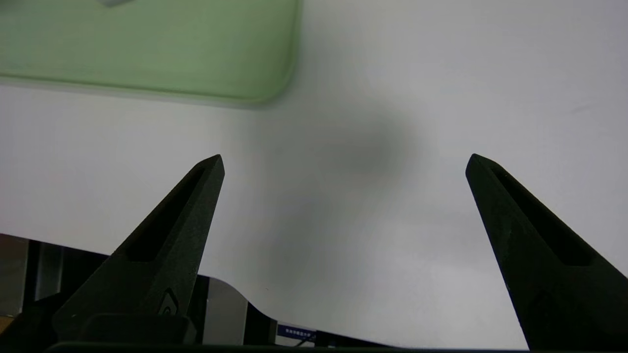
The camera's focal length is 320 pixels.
The depth of the spot at (240, 201) exceeds that of the spot at (205, 170) by 14.8 centimeters.
The distance from the camera to the spot at (97, 53) exceeds that to the spot at (493, 32) by 5.2 centimeters.
The spot at (143, 61) is at a depth of 26.1 centimeters.
The range from the camera to the spot at (158, 112) is 26.2 centimeters.
The spot at (493, 32) and the spot at (426, 327) are 21.4 centimeters apart.
The camera sees the spot at (426, 327) at a depth of 23.3 centimeters.
From the spot at (240, 201) to the spot at (97, 53) it is 17.7 centimeters.
